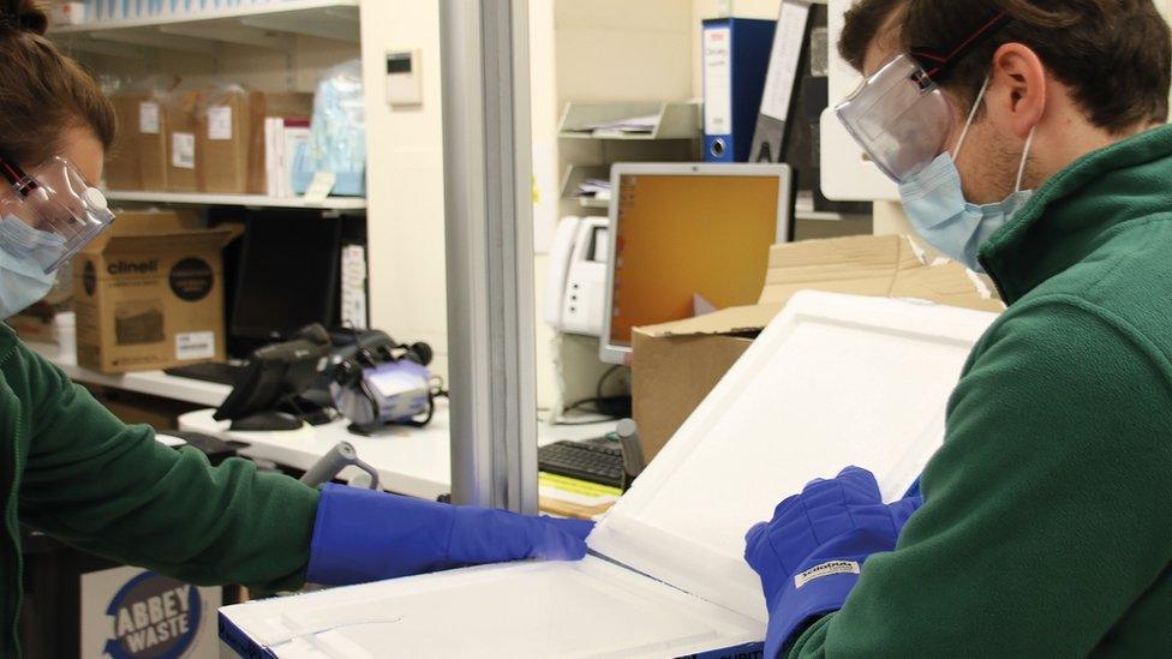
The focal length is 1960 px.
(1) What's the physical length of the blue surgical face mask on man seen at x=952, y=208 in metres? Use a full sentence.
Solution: The longest side of the blue surgical face mask on man seen at x=952, y=208 is approximately 0.18 metres.
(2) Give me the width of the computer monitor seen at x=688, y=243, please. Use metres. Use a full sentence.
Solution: The computer monitor seen at x=688, y=243 is roughly 0.32 metres across.
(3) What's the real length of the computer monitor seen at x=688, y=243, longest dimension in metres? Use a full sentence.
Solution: The real-world length of the computer monitor seen at x=688, y=243 comes to approximately 0.46 metres.
